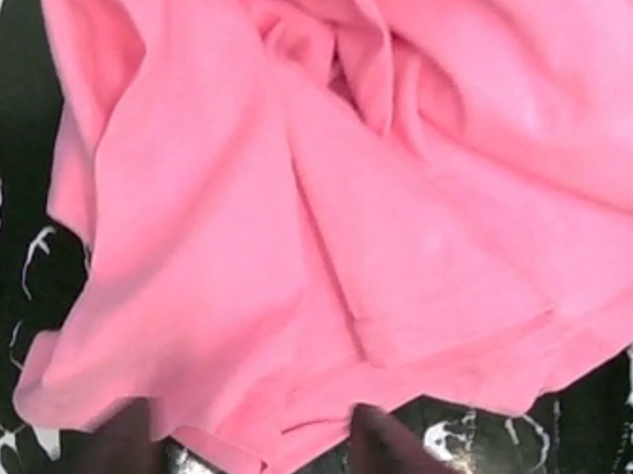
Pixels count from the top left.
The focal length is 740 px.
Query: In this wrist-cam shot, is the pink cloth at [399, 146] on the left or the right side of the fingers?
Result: That's right.
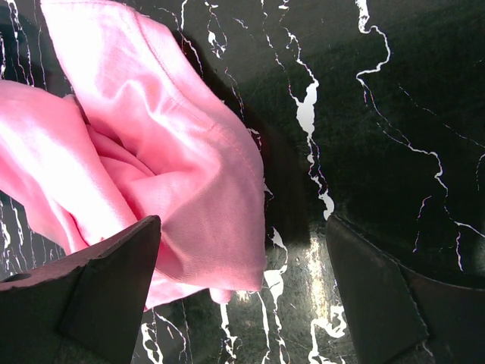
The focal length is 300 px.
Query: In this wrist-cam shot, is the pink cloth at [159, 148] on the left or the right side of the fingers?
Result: That's left.
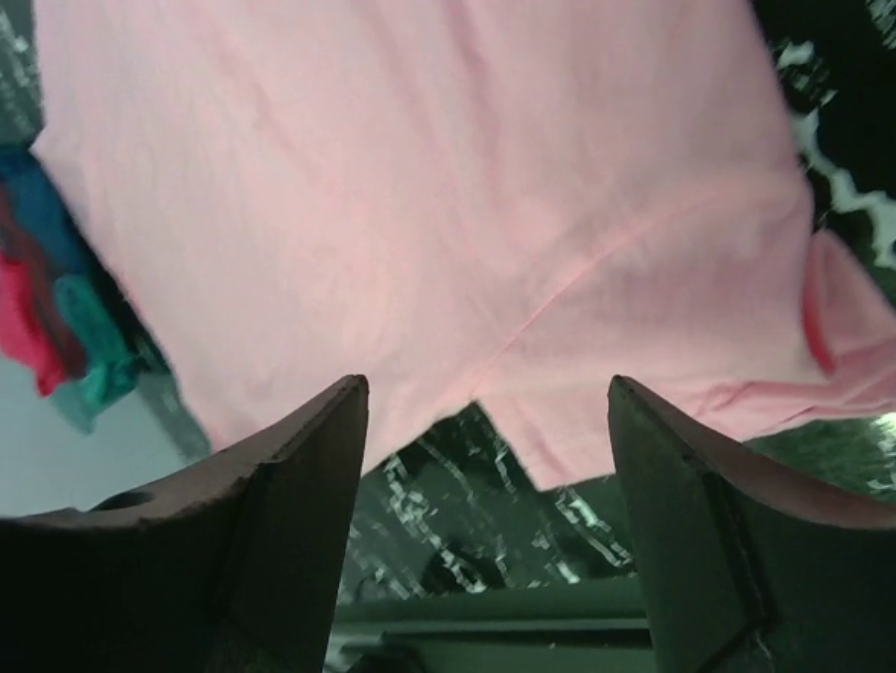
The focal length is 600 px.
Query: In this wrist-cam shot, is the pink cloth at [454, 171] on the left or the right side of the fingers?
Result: That's left.
